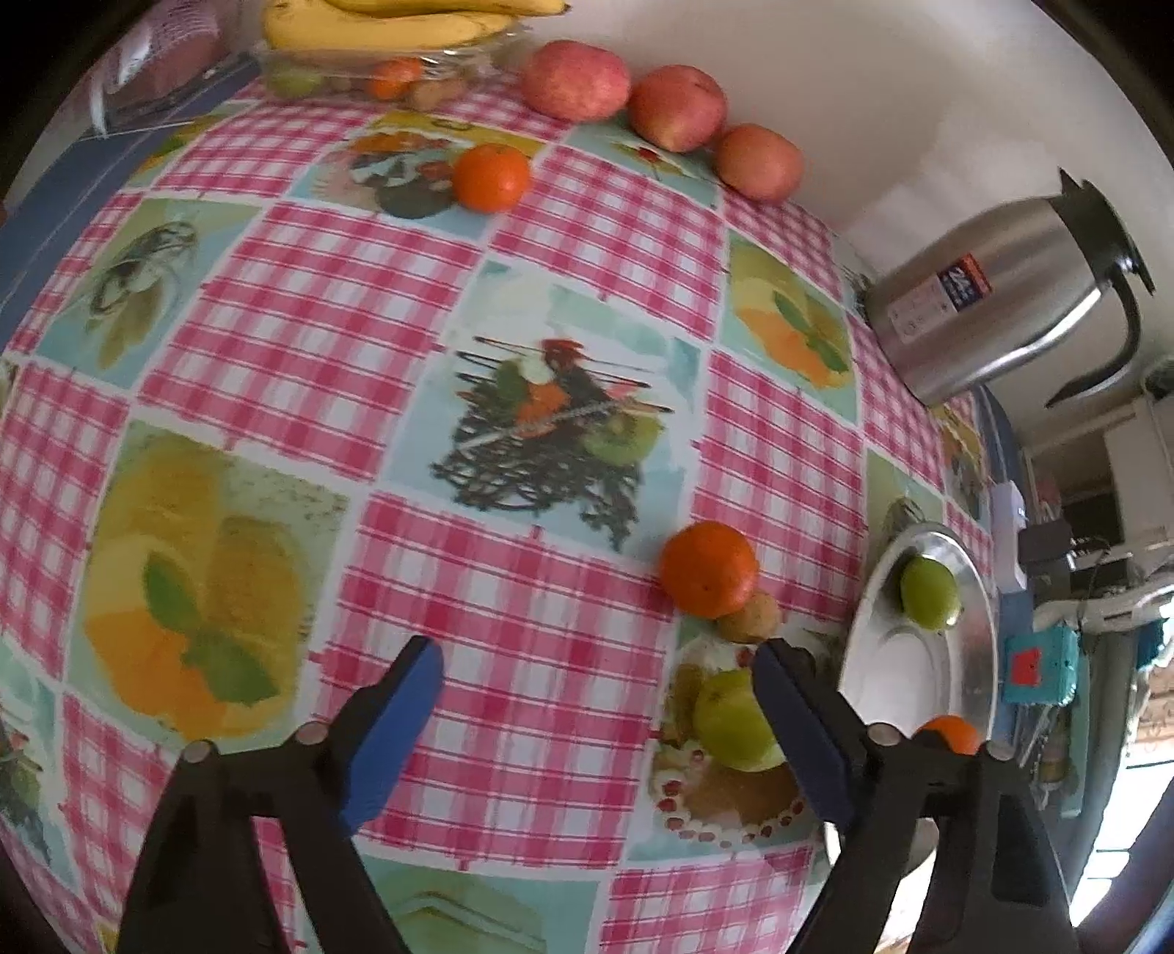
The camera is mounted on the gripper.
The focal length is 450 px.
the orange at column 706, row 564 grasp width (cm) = 3.4
